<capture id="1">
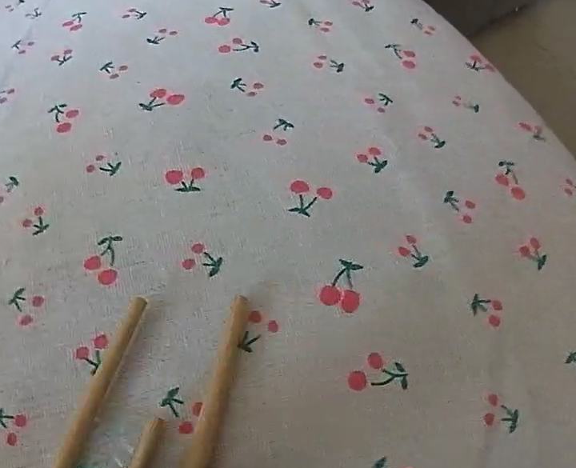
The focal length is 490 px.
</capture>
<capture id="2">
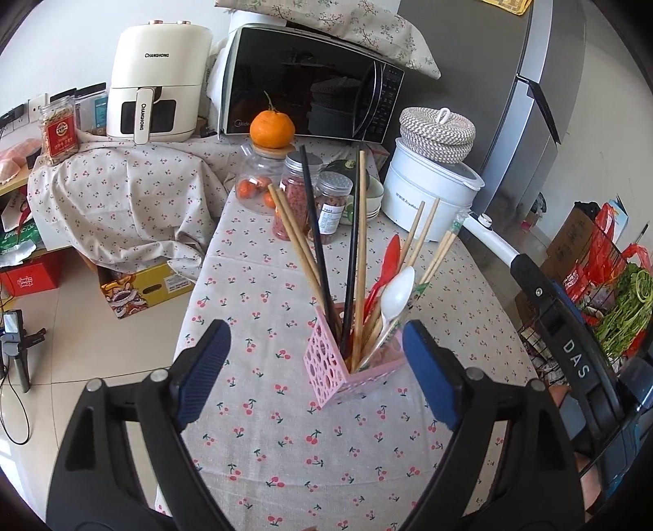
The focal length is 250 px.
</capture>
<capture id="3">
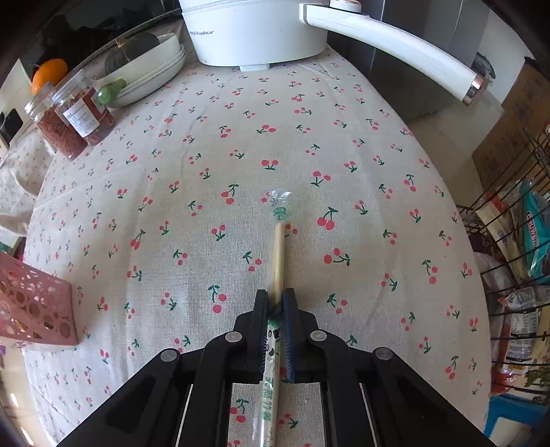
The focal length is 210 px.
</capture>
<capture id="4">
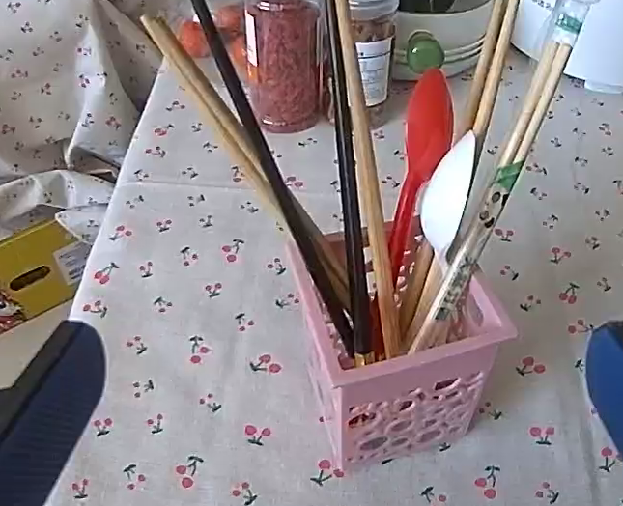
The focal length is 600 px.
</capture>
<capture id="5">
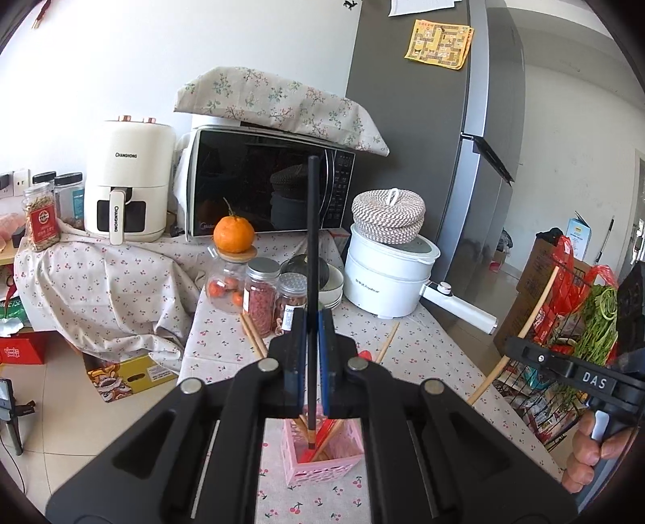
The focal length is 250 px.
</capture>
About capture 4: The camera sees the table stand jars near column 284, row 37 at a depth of 41 cm.
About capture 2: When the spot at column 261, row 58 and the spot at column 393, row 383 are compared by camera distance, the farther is the spot at column 261, row 58.
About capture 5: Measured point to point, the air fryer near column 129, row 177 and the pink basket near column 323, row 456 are 60 cm apart.
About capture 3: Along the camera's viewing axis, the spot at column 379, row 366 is 6 cm out.
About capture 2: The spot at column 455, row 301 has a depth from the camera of 42 cm.
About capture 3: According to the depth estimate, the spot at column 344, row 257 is 13 cm from the camera.
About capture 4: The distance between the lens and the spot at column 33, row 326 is 72 cm.
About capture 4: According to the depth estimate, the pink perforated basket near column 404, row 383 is 22 cm from the camera.
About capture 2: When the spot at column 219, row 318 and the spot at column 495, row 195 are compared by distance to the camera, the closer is the spot at column 219, row 318.
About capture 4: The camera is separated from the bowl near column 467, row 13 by 46 cm.
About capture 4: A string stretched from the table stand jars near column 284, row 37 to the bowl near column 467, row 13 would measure 17 cm.
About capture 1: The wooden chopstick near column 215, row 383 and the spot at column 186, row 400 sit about 1 cm from each other.
